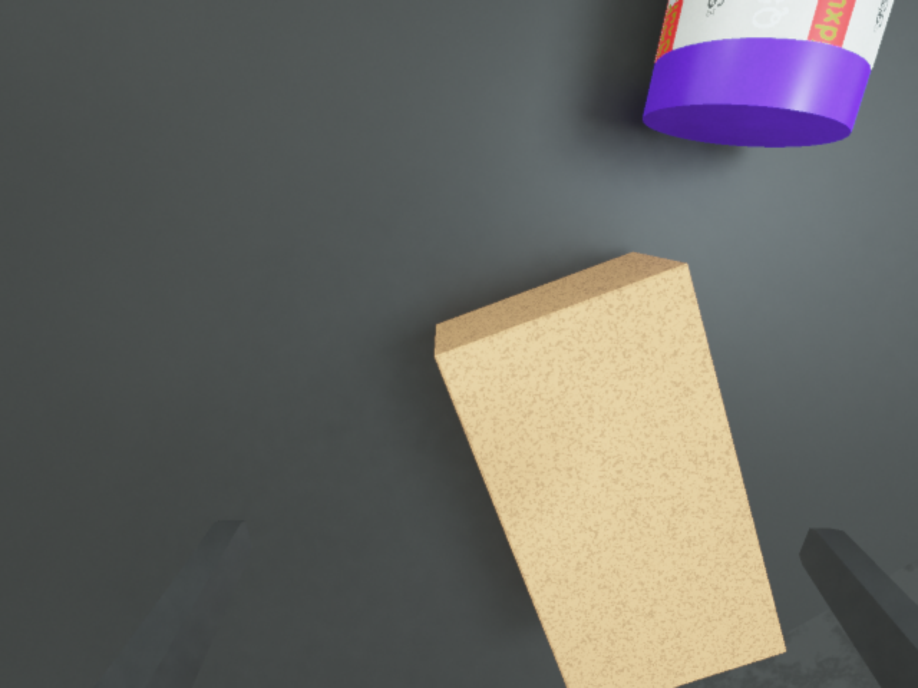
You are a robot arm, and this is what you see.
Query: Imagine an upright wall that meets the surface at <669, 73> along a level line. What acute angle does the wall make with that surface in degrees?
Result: 13
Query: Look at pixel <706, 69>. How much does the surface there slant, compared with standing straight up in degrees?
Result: 38
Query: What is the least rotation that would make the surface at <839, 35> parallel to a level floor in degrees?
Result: 8
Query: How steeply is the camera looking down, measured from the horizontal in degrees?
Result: 76
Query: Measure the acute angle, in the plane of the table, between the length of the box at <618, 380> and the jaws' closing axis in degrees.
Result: 70
